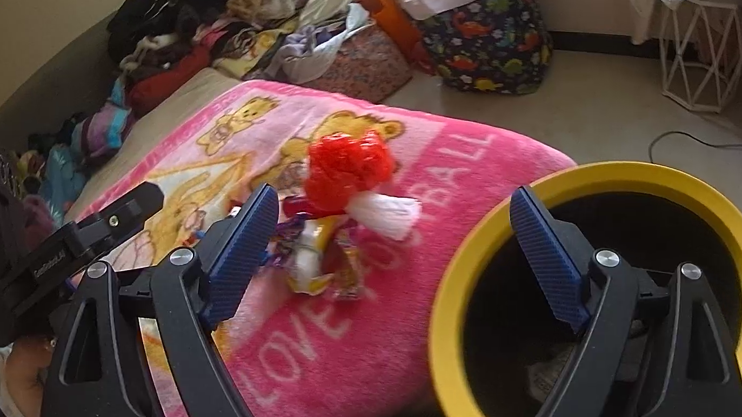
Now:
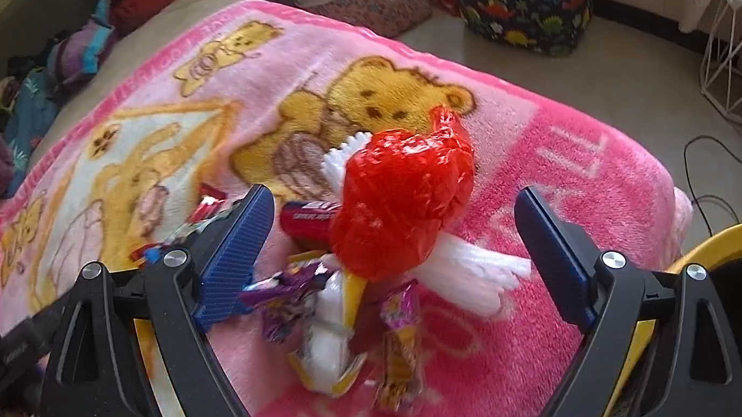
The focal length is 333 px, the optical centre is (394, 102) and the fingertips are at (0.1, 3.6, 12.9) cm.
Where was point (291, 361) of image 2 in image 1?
[286, 279]
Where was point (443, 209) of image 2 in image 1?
[358, 170]
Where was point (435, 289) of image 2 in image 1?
[366, 224]
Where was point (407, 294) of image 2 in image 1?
[352, 231]
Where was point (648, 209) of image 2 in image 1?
[527, 176]
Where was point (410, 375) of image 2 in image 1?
[355, 277]
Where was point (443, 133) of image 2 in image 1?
[365, 138]
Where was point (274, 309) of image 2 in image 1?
[277, 248]
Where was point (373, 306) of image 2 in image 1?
[332, 239]
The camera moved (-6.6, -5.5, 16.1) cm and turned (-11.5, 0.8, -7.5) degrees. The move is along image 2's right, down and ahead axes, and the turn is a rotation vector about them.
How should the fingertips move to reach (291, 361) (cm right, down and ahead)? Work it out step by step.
In image 1: (286, 279)
Lens distortion: too large to triangulate
Depth: about 14.7 cm
Right of the camera: about -6.2 cm
Down from the camera: about 15.6 cm
From the fingertips = (right, down, depth) - fingertips = (-6.2, 15.6, 14.7) - (0.1, 3.6, 12.9) = (-6.3, 12.0, 1.8) cm
Would the fingertips close on that exact spot? no
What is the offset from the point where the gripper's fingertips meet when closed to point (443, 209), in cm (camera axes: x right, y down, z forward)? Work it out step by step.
In image 1: (358, 170)
Lens distortion: small
With the camera's turn undone = (358, 170) rotated by (11.5, -0.8, 7.5) degrees = (350, 97)
Disparity in y = 97 - 209 = -112 px
Pixels from centre = 97 - 102 = -5 px
Depth = (focal length * move down - pixels from centre * move ahead) / disparity = (333 * (-5.5) - (-5) * 16.1) / (-112) = (-1831.5 - (-80.5)) / (-112) = -1751 / (-112) = 15.6 cm
Right of the camera: about 2.4 cm
Down from the camera: about 5.3 cm
From the fingertips = (right, down, depth) - fingertips = (2.4, 5.3, 15.6) - (0.1, 3.6, 12.9) = (2.3, 1.7, 2.7) cm
Would the fingertips close on that exact spot? no
